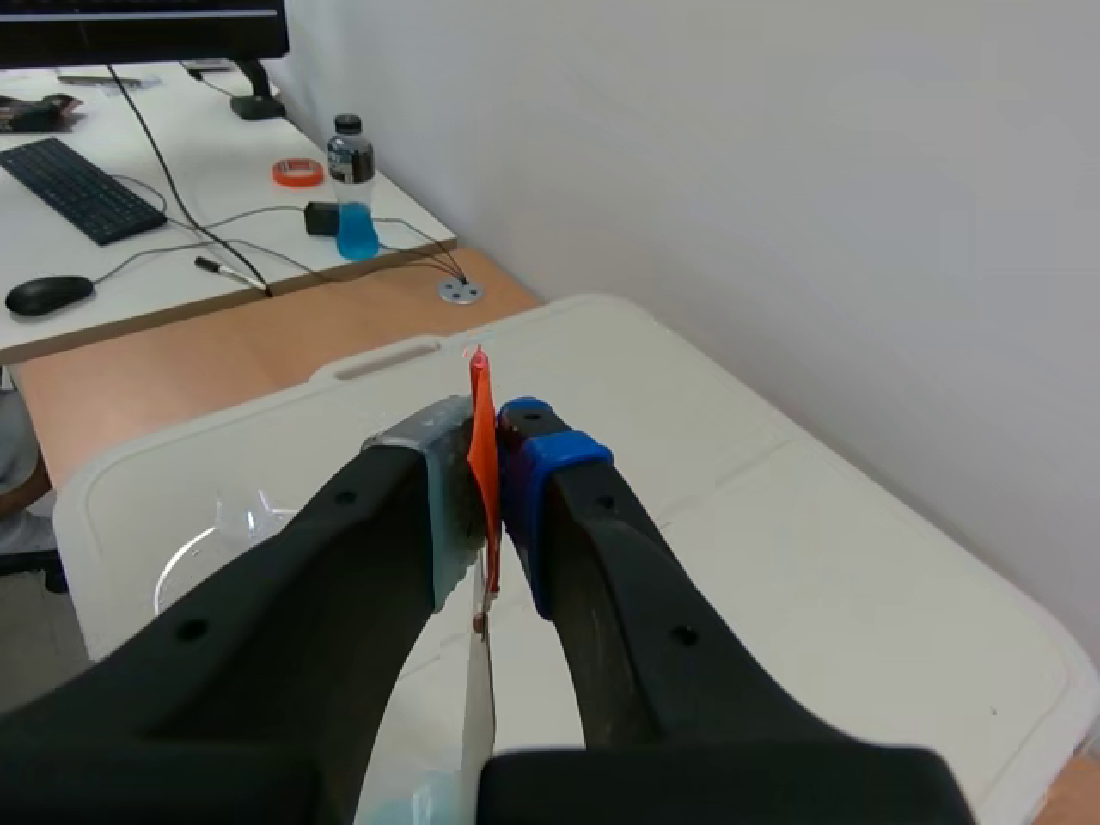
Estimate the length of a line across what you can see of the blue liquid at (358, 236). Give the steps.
Physical size ≈ 9.0 cm
Opposite edges: (358, 203), (358, 260)
Apparent size = 260 − 203 = 57 px
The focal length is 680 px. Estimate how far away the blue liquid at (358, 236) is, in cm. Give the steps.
Distance from the camera = focal length × physical size ÷ apparent size = 680 × 9.0 ÷ 57 = 107.4 cm
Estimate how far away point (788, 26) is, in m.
0.616
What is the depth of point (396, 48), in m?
1.153
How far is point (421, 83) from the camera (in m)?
1.127
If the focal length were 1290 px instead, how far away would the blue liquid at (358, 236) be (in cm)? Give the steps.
Distance from the camera = focal length × physical size ÷ apparent size = 1290 × 9.0 ÷ 57 = 203.7 cm
